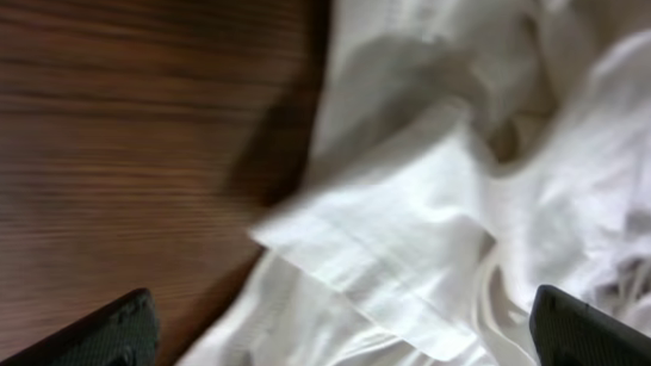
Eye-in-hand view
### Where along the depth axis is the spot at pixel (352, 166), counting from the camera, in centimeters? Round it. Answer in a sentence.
The camera is 13 cm from the spot at pixel (352, 166).

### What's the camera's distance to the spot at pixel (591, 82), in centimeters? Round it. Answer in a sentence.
Its depth is about 14 cm.

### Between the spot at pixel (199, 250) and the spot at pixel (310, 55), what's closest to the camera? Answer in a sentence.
The spot at pixel (310, 55) is nearer.

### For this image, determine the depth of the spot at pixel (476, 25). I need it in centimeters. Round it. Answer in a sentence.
The camera is 12 cm from the spot at pixel (476, 25).

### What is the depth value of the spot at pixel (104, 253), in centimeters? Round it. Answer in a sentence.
The depth is 12 cm.

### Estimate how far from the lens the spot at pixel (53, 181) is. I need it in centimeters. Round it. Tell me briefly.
Looks like 10 cm.

